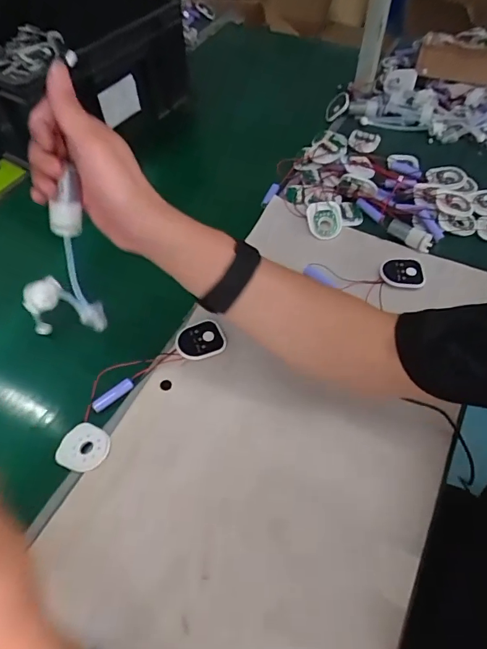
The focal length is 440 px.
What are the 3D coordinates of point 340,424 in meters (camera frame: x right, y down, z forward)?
(0.112, 0.115, 0.503)

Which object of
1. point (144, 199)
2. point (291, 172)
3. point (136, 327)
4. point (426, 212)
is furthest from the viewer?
point (291, 172)

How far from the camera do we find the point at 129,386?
0.514 meters

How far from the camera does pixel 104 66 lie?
2.197ft

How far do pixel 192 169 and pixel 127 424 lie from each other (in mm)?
751

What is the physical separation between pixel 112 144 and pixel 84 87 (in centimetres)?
45.2

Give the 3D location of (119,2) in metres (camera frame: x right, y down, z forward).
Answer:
(-0.239, -0.621, 0.843)

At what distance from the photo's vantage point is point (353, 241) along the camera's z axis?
0.646 m

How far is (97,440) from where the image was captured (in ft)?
1.535

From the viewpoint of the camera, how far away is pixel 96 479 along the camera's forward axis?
1.449 feet

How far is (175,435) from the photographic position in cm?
49.0

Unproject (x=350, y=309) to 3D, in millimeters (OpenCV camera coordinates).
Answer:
(98, -13, 401)

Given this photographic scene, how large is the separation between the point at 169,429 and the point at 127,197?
0.871 feet

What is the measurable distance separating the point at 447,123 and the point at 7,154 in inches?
30.79

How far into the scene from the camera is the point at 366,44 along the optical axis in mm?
785

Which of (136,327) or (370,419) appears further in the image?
(136,327)

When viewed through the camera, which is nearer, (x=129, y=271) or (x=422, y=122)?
(x=129, y=271)

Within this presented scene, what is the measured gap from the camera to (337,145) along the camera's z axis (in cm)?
72.7

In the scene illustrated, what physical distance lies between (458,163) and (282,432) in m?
0.571

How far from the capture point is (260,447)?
49.3 centimetres

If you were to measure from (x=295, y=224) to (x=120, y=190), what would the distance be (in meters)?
0.364

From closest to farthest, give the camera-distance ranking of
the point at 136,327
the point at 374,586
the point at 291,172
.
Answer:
the point at 374,586 < the point at 136,327 < the point at 291,172

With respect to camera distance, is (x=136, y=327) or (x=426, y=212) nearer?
(x=136, y=327)
